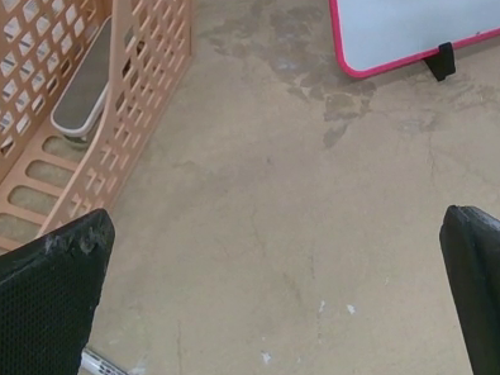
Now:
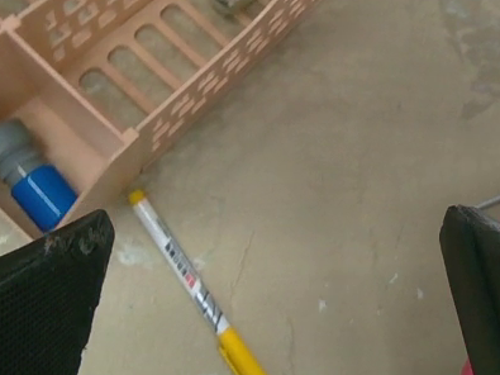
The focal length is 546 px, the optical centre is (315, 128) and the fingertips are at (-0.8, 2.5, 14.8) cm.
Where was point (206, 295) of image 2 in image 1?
out of view
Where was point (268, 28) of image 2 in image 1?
[119, 143]
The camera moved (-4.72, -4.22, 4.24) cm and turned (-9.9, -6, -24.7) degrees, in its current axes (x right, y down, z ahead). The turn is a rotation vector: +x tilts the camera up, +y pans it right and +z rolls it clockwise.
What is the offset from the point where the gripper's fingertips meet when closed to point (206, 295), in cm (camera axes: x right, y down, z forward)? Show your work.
Match in image 1: out of view, so can't triangulate
Estimated depth ~ 32.6 cm
Right of the camera = (x - centre x) * depth / focal length = (206 - 315) * 32.6 / 546 = -6.5 cm
Down from the camera = (y - centre y) * depth / focal length = (295 - 128) * 32.6 / 546 = 10.0 cm
Offset = (right, down, depth) - fingertips = (-6.5, 10.0, 32.6) - (-0.8, 2.5, 14.8) = (-5.7, 7.5, 17.8) cm
Between the fingers? no
